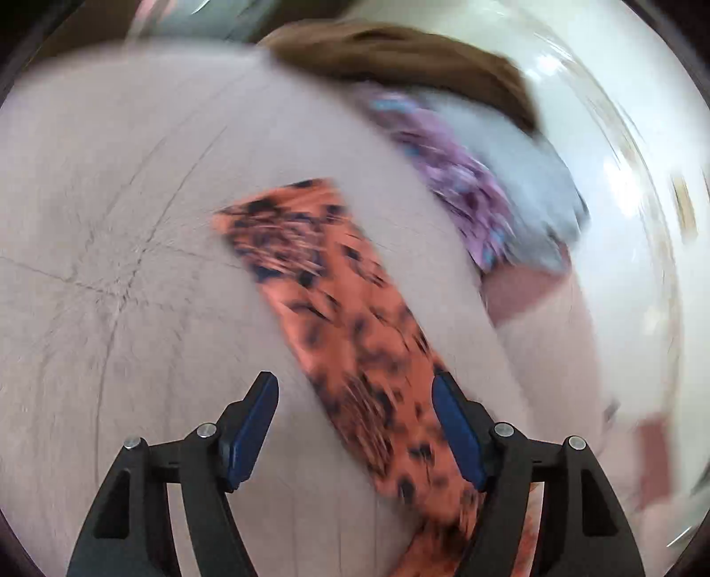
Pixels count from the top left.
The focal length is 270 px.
what is distance of the spot at (264, 101) to the camera
Round it. Answer: Approximately 22cm.
What's the camera depth reading for the garment at (346, 320)? Round it. Answer: Around 19cm.
What's the depth of the bed at (133, 266) in this frame? Round it. Answer: Looks like 10cm.
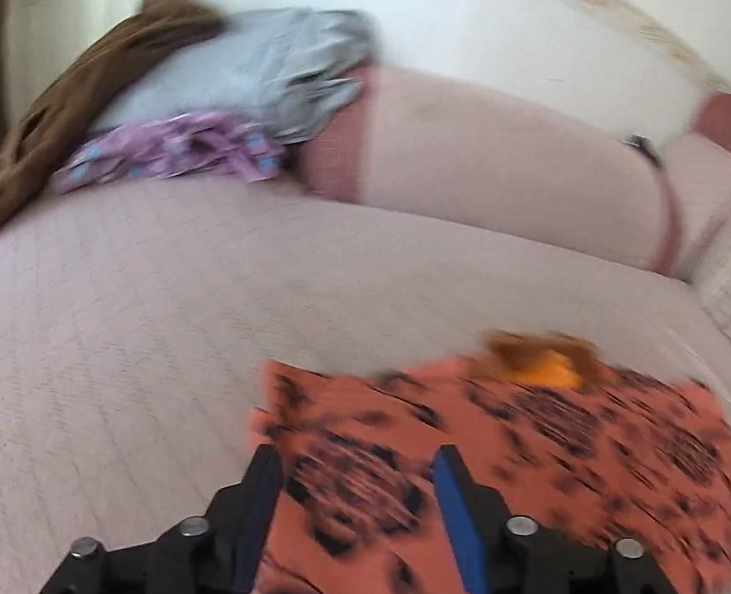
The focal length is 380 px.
what is distance of the spot at (546, 480) to the camera
Round it. Answer: Approximately 19cm.
What's the camera depth reading for the long bolster pillow at (479, 164)? Round it. Answer: Around 58cm.
What's the depth of the spot at (250, 50) in this frame? Round it. Answer: Looks like 55cm.
